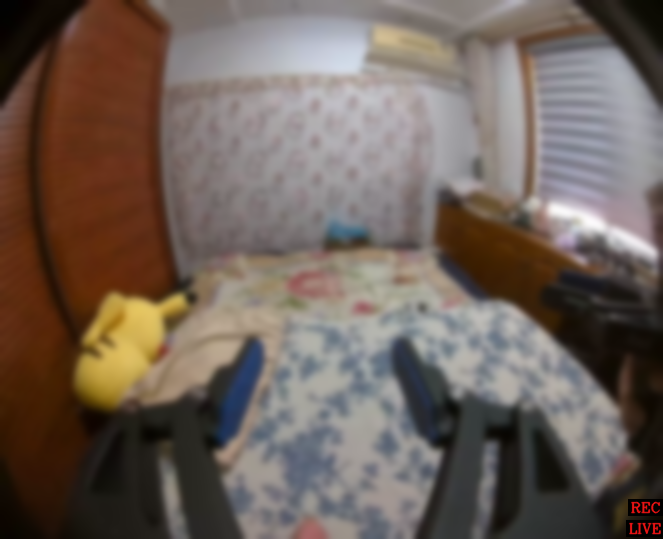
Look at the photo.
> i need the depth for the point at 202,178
1.79 m
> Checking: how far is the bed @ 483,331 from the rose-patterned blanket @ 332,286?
0.81 m
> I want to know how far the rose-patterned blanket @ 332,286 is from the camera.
1.18 m
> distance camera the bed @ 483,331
0.43 m
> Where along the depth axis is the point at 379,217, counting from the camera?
2.14 m
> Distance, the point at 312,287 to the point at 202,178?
1.41 m
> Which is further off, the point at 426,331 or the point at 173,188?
the point at 173,188
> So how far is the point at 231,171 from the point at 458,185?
1.88 m
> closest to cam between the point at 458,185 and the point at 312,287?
the point at 312,287
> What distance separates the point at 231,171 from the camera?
1.81 m
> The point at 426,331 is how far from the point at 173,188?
2.16 m
